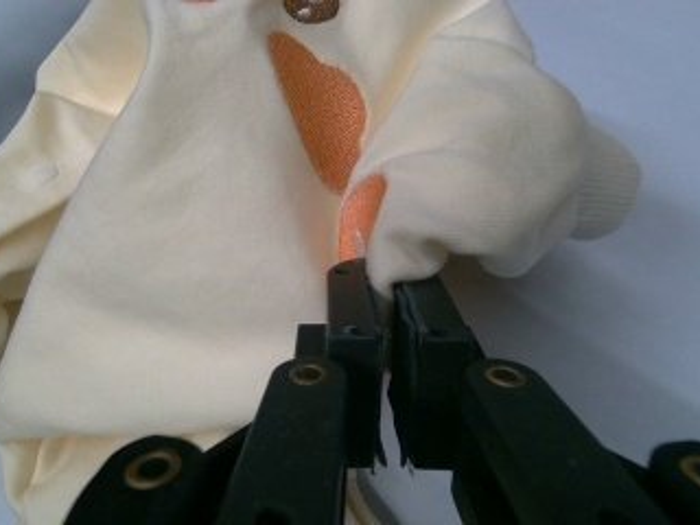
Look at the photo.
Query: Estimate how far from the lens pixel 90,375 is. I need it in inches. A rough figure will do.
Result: 6 inches
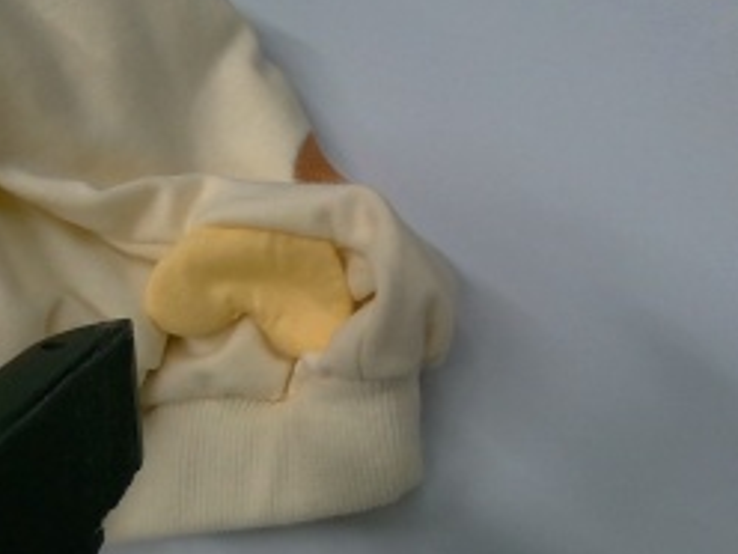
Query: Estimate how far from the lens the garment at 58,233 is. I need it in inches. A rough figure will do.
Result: 5 inches
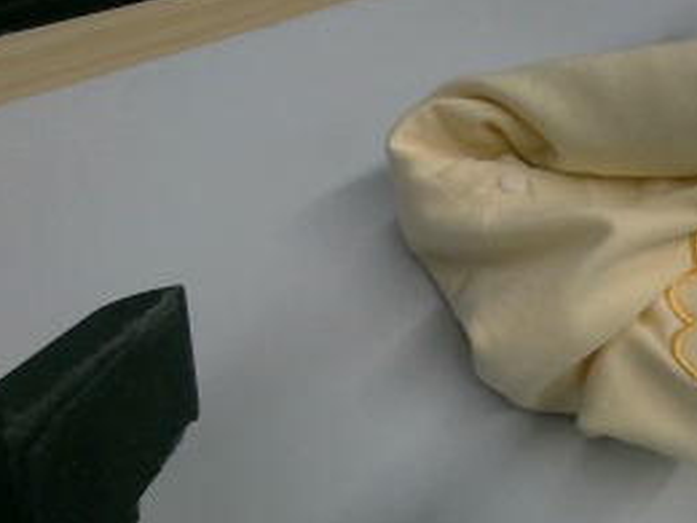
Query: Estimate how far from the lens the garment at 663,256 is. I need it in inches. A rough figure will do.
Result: 6 inches
